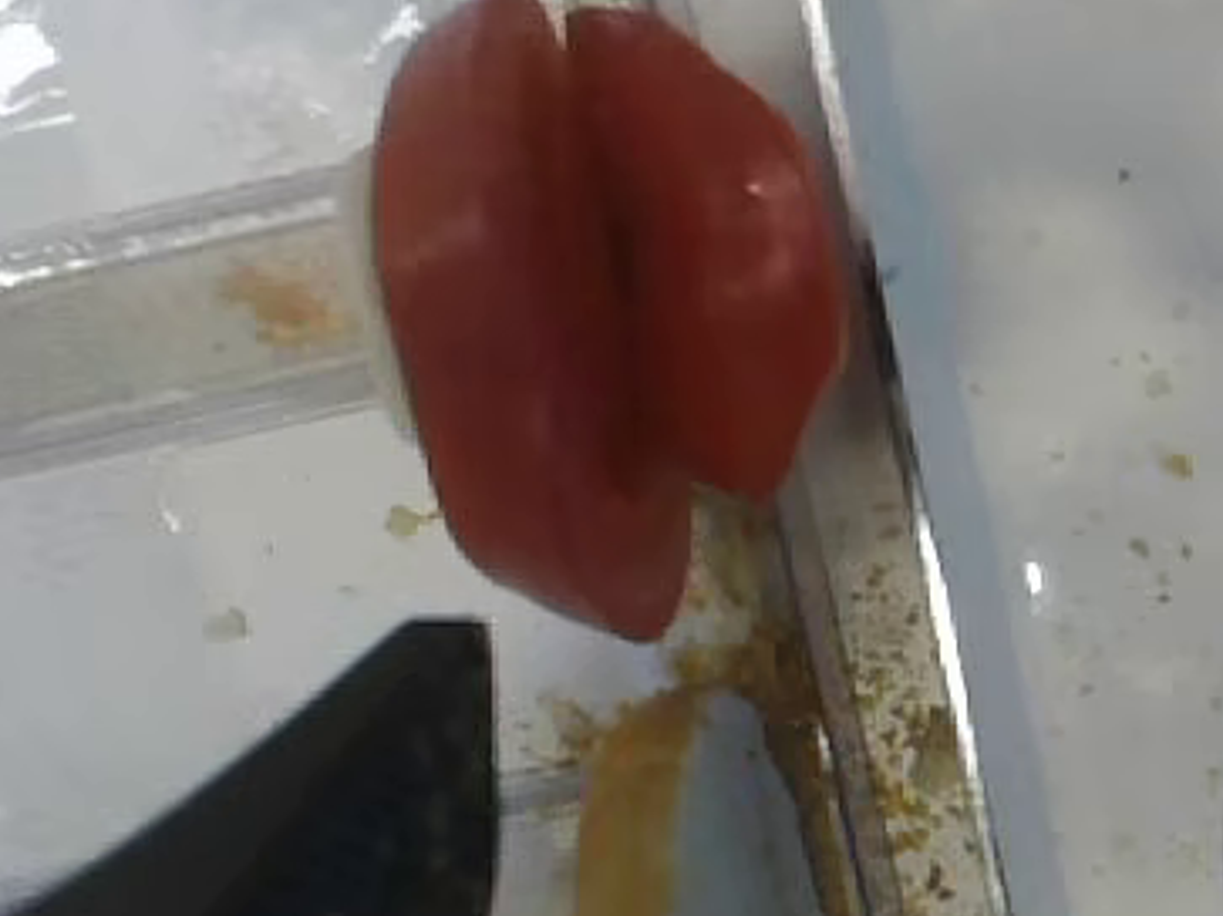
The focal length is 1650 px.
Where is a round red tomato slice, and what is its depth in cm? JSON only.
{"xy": [560, 486], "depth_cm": 18.4}
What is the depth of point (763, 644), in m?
0.265
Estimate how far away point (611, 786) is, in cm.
20.7
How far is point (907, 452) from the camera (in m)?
0.256
